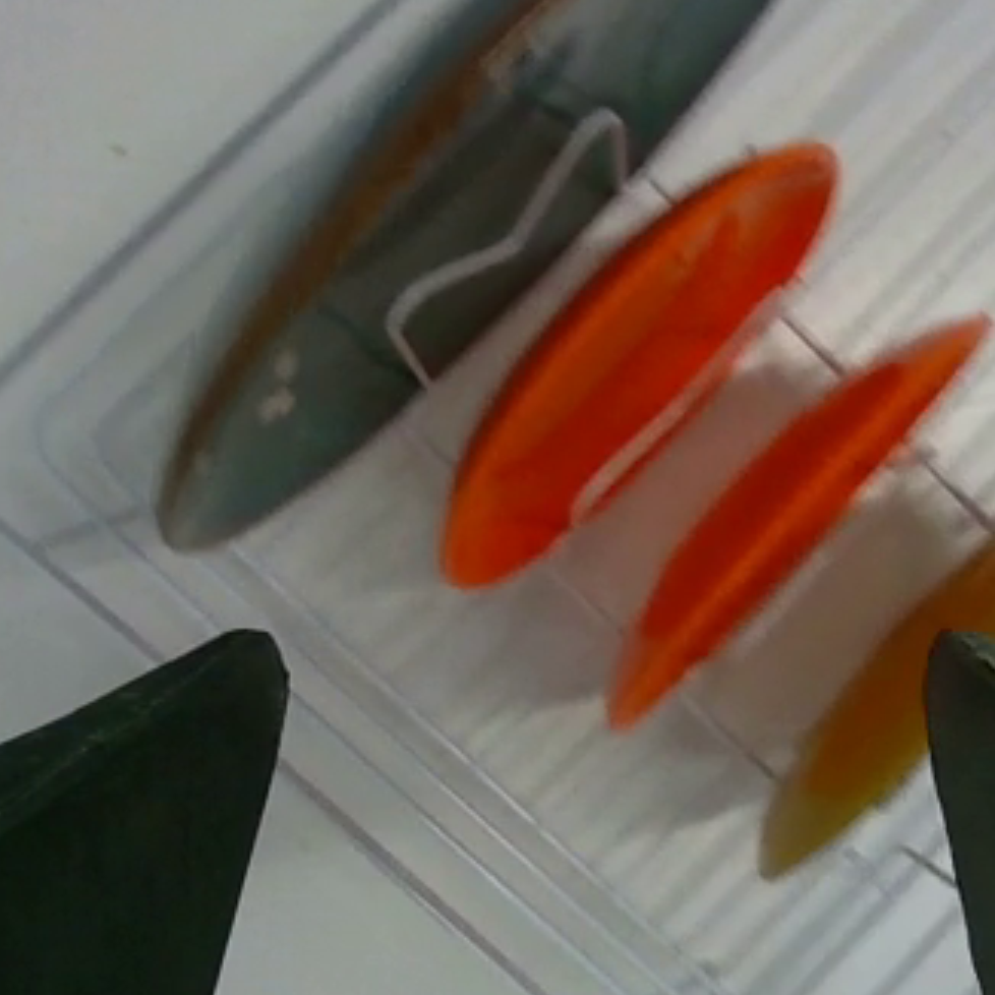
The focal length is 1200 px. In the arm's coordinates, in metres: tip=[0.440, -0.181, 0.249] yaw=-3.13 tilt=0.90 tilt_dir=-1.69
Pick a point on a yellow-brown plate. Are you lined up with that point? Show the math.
Yellow-brown plate: at (886, 697)
Going straight down, the gripper lands at: (505, 577)
Error right in the image ≈ 0.085 m
Error up in the image ≈ -0.025 m
Image right, in the arm's axes = (cos(yaw), sin(yaw)) = (cos(-3.13), sin(-3.13)) = (-1.000, -0.012)
Image up, in the arm's axes = (-sin(yaw), cos(yaw)) = (0.012, -1.000)
Move = error right × image right + error up × image up = 0.085 × (-1.000, -0.012) + (-0.025) × (0.012, -1.000) = (-0.085, 0.024) m
New position = tip + move = (0.440, -0.181) + (-0.085, 0.024) = (0.355, -0.157) m
Distance to move = √((-0.085)² + 0.024²) = 0.088 m
Lined up (within 0.02 m)? 0.088 ≥ 0.02, so no
